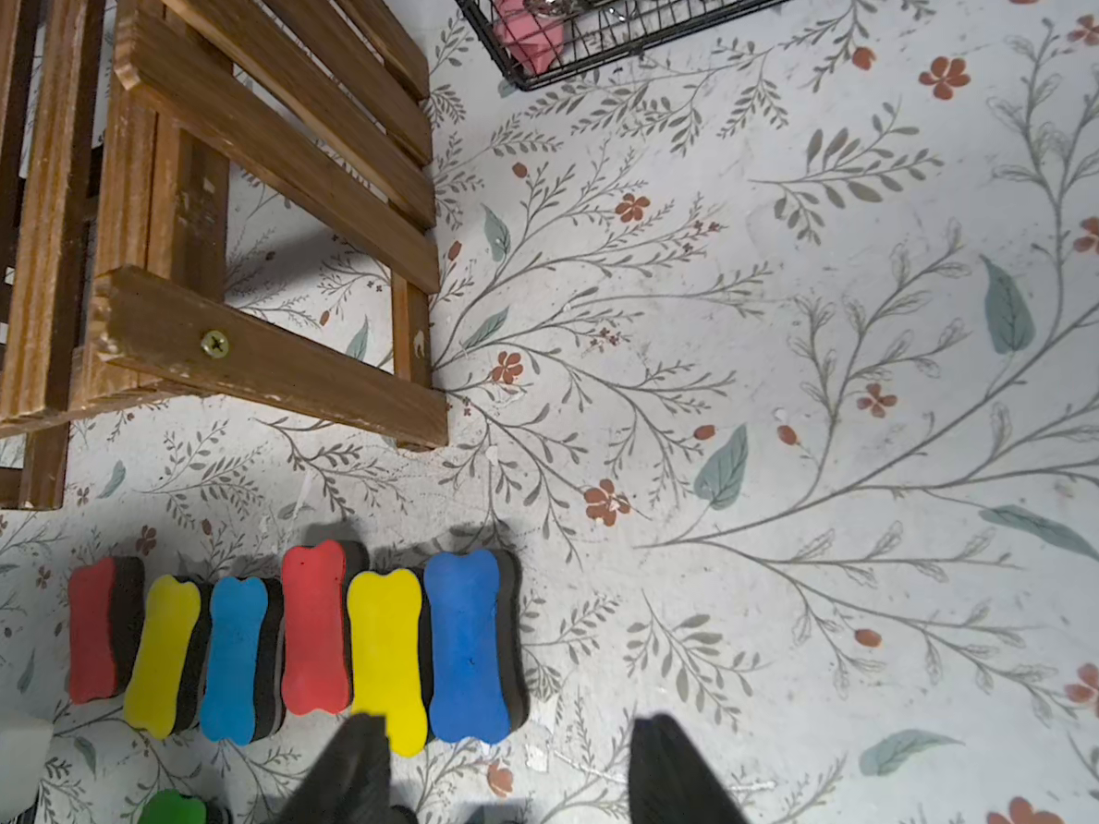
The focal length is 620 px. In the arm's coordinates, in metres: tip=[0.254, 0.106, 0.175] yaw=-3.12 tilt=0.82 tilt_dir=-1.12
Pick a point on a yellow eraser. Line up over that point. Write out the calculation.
Yellow eraser: at (384, 600)
Going straight down, the gripper lands at: (688, 642)
Offset right in the picture ≈ -0.129 m
Offset up in the picture ≈ 0.012 m
Picture right, in the arm's axes = (cos(yaw), sin(yaw)) = (cos(-3.12), sin(-3.12)) = (-1.000, -0.022)
Picture up, in the arm's axes = (-sin(yaw), cos(yaw)) = (0.022, -1.000)
Move = offset right × picture right + offset up × picture up = -0.129 × (-1.000, -0.022) + 0.012 × (0.022, -1.000) = (0.129, -0.009) m
Target = tip + move = (0.254, 0.106) + (0.129, -0.009) = (0.383, 0.097) m
Distance to move = √(0.129² + (-0.009)²) = 0.129 m
Already lined up (within 0.02 m)? 0.129 ≥ 0.02, so no
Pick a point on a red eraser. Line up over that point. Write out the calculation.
Red eraser: at (101, 585)
Going straight down, the gripper lands at: (688, 642)
Offset right in the picture ≈ -0.318 m
Offset up in the picture ≈ 0.015 m
Picture right, in the arm's axes = (cos(yaw), sin(yaw)) = (cos(-3.12), sin(-3.12)) = (-1.000, -0.022)
Picture up, in the arm's axes = (-sin(yaw), cos(yaw)) = (0.022, -1.000)
Move = offset right × picture right + offset up × picture up = -0.318 × (-1.000, -0.022) + 0.015 × (0.022, -1.000) = (0.318, -0.008) m
Target = tip + move = (0.254, 0.106) + (0.318, -0.008) = (0.572, 0.098) m
Distance to move = √(0.318² + (-0.008)²) = 0.318 m
Already lined up (within 0.02 m)? 0.318 ≥ 0.02, so no
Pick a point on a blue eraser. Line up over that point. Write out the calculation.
Blue eraser: at (242, 700)
Going straight down, the gripper lands at: (688, 642)
Offset right in the picture ≈ -0.207 m
Offset up in the picture ≈ -0.033 m
Picture right, in the arm's axes = (cos(yaw), sin(yaw)) = (cos(-3.12), sin(-3.12)) = (-1.000, -0.022)
Picture up, in the arm's axes = (-sin(yaw), cos(yaw)) = (0.022, -1.000)
Move = offset right × picture right + offset up × picture up = -0.207 × (-1.000, -0.022) + (-0.033) × (0.022, -1.000) = (0.206, 0.038) m
Target = tip + move = (0.254, 0.106) + (0.206, 0.038) = (0.460, 0.144) m
Distance to move = √(0.206² + 0.038²) = 0.209 m
Already lined up (within 0.02 m)? 0.209 ≥ 0.02, so no
